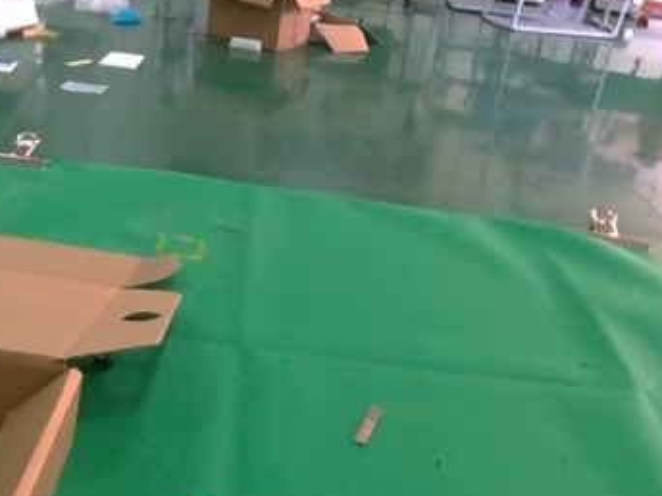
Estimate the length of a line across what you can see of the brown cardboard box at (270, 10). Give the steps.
Actual size ~ 55.8 cm
Edges: (211, 3), (310, 16)
Size in the image = sqrt((310 - 211)**2 + (16 - 3)**2) = 100 px
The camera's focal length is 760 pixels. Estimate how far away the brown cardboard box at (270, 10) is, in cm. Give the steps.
Depth = focal length * actual size / size in the image = 760 * 55.8 / 100 = 424.1 cm
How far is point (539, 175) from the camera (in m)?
2.99
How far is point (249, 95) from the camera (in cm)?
345.6
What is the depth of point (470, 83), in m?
4.01
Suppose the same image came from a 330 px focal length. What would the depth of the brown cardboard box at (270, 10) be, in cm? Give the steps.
Depth = focal length * actual size / size in the image = 330 * 55.8 / 100 = 184.1 cm
